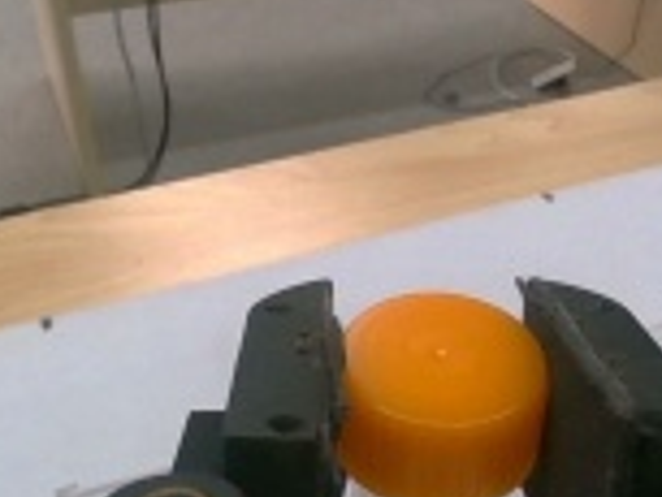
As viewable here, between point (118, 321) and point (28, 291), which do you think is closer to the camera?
point (118, 321)

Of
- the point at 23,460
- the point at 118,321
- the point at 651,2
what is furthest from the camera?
the point at 651,2

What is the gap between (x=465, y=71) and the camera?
2.033m

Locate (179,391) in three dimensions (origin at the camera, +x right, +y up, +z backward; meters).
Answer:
(-0.047, -0.045, -0.293)

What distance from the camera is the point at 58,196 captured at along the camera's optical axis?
1648mm

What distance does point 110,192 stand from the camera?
5.363 feet

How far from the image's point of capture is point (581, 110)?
0.483 metres

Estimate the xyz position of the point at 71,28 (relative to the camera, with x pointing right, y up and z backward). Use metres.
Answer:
(-0.396, 0.333, -1.478)

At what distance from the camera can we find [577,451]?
88mm

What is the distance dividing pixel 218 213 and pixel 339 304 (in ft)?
0.340

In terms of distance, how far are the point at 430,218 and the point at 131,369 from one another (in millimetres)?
157

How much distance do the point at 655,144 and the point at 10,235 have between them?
11.71 inches

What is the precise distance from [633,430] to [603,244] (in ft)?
0.944

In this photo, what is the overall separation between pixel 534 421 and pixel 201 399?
20.5 cm

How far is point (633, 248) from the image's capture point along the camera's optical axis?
0.352m

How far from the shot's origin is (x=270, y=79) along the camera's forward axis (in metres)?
2.016

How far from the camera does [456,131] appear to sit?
465 mm

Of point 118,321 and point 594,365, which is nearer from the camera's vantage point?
point 594,365

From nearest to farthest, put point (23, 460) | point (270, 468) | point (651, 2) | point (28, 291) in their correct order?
point (270, 468)
point (23, 460)
point (28, 291)
point (651, 2)

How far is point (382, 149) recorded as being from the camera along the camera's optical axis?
1.484 ft

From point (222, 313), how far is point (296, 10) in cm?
207.6

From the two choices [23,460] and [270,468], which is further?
[23,460]

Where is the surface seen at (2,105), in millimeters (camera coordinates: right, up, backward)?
(-665, 285, -1943)
